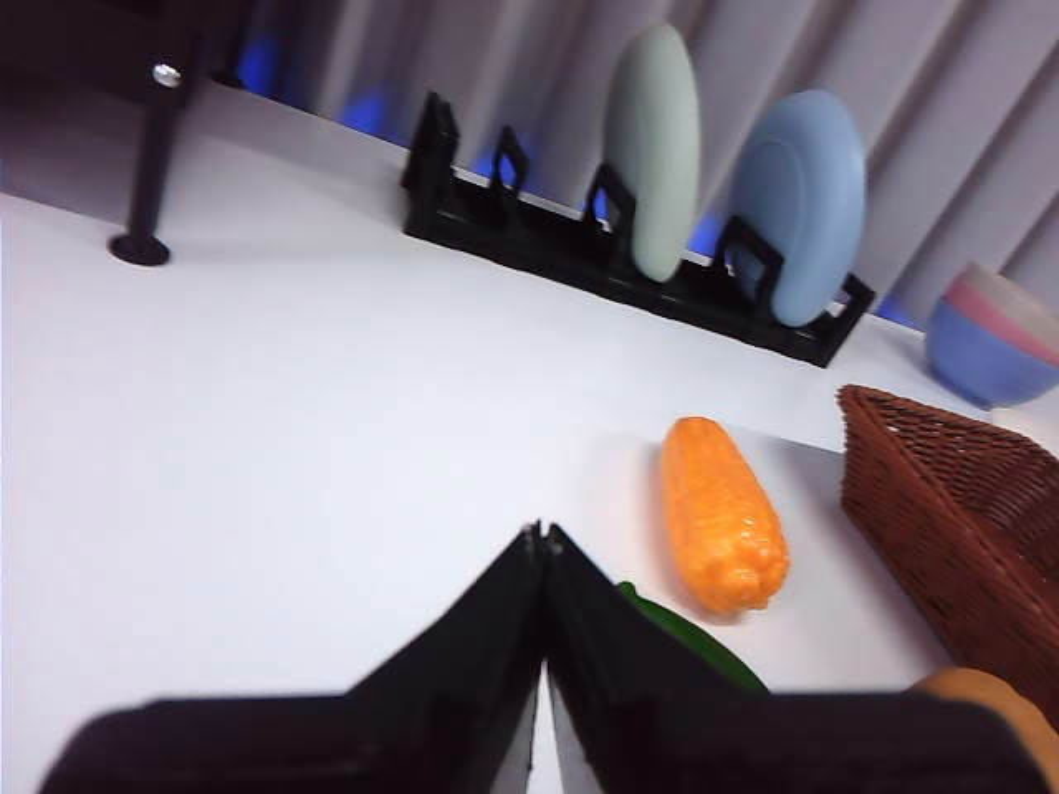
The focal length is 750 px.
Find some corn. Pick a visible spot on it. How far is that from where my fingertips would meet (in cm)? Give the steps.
Where the fingertips would meet: pixel (541, 549), depth ≈ 13.3 cm
Corn: pixel (722, 516), depth ≈ 32.0 cm
Ahead = object depth - fingertip depth = 32.0 - 13.3 = 18.7 cm
Right of the fingertips ≈ 7.7 cm
Down from the fingertips ≈ 2.4 cm
Distance = √(ahead² + right² + down²) = √(18.7² + 7.7² + 2.4²) = 20.4 cm
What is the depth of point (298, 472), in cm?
30.3
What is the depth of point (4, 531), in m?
0.23
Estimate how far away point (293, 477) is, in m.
0.30
